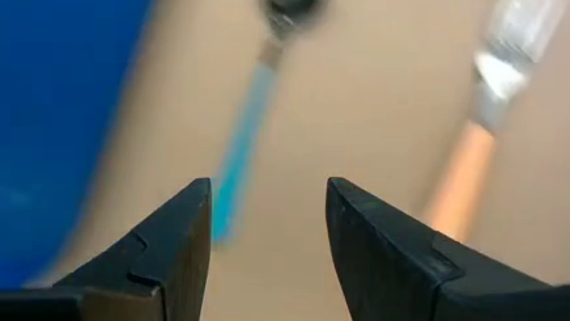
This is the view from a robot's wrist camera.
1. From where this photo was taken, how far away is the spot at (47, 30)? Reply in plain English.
The camera depth at the spot at (47, 30) is 29.6 cm.
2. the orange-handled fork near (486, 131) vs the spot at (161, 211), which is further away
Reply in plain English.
Of the pair the orange-handled fork near (486, 131) and the spot at (161, 211), the one farther out is the orange-handled fork near (486, 131).
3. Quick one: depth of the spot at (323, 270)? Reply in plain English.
The spot at (323, 270) appears at a camera distance of 27.6 cm.
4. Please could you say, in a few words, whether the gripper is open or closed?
The gripper is open.
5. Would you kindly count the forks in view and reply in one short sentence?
There is one fork in view.
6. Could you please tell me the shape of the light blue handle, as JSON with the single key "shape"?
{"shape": "long and thin"}
